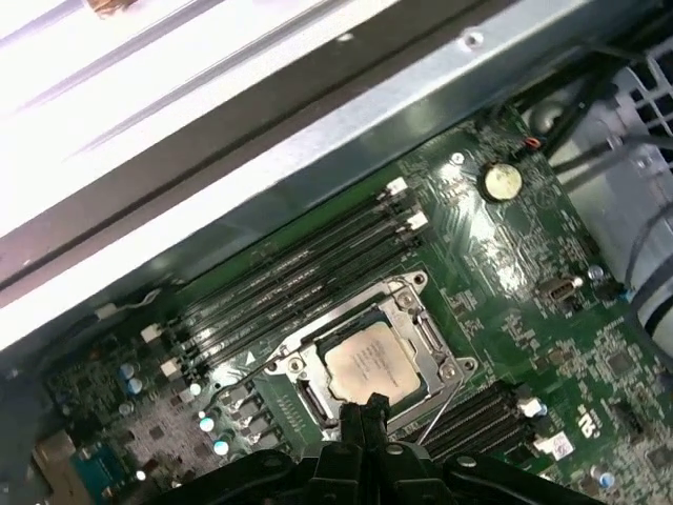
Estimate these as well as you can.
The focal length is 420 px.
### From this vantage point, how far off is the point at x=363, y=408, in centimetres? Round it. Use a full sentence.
The z-distance from the camera to the point at x=363, y=408 is 15 centimetres.

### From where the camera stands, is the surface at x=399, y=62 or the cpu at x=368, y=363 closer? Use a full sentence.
In the comparison between the surface at x=399, y=62 and the cpu at x=368, y=363, the closer to the camera is the surface at x=399, y=62.

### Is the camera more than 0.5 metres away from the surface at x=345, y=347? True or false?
false

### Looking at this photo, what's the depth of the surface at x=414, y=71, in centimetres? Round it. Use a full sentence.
From the lens, the surface at x=414, y=71 is about 8 centimetres away.

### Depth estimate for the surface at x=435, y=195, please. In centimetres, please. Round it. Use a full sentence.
The surface at x=435, y=195 sits 23 centimetres from the camera.

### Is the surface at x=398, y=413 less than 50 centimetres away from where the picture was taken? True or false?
true

